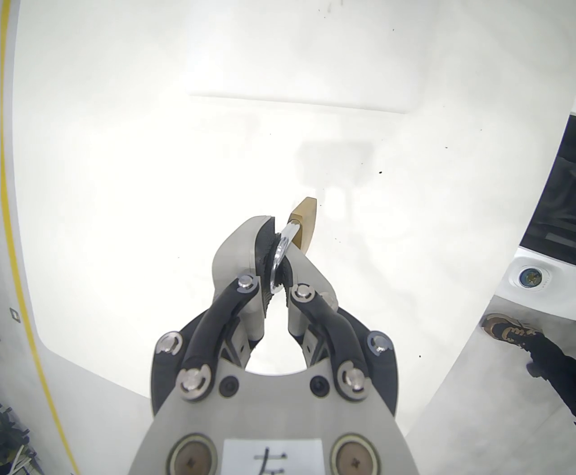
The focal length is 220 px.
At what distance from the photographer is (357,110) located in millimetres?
179

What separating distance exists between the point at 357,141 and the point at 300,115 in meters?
0.055

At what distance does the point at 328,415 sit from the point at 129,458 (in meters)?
3.090

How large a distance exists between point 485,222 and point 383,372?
206mm

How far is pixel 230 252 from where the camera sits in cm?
9.5

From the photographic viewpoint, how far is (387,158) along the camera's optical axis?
0.186m

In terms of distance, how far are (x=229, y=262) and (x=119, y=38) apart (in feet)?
0.866

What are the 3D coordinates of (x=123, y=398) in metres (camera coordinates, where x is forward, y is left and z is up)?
(1.578, 1.233, -1.261)

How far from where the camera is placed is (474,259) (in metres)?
0.198

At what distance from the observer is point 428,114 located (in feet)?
0.566

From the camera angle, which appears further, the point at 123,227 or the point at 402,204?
the point at 123,227

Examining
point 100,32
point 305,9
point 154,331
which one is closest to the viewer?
point 305,9

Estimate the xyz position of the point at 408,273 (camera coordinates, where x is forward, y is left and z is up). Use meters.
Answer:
(0.212, -0.127, -0.036)

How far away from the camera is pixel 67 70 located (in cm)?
20.6

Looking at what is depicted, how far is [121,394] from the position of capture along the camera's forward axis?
5.137 feet

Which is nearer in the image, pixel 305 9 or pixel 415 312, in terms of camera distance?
pixel 305 9

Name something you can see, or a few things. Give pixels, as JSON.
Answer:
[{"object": "brass padlock", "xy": [306, 222]}]

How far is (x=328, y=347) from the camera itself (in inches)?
2.68
